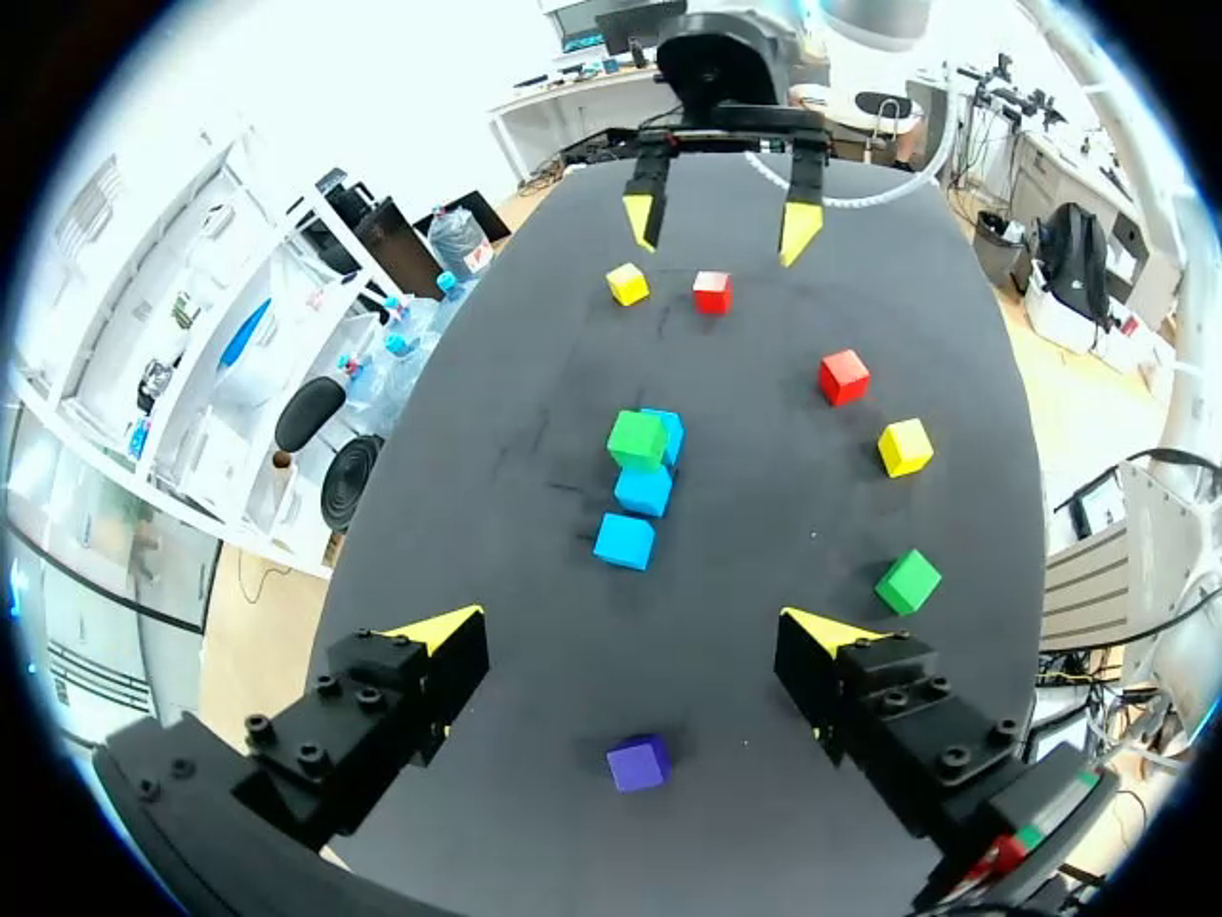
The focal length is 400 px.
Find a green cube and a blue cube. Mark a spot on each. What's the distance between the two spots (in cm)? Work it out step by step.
Green cube: at (638, 434), depth ≈ 26.2 cm
Blue cube: at (625, 539), depth ≈ 26.6 cm
Difference across the image ≈ 7.0 cm
Depth difference = 26.6 − 26.2 = 0.4 cm
Total distance = √(difference across the image² + depth difference²) = √(7.0² + 0.4²) = 7.0 cm
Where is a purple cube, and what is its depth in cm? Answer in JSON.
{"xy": [638, 763], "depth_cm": 19.8}
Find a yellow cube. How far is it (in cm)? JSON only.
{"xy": [905, 447], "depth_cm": 23.5}
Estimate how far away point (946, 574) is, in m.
0.218
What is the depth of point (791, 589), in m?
0.250
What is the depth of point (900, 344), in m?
0.302
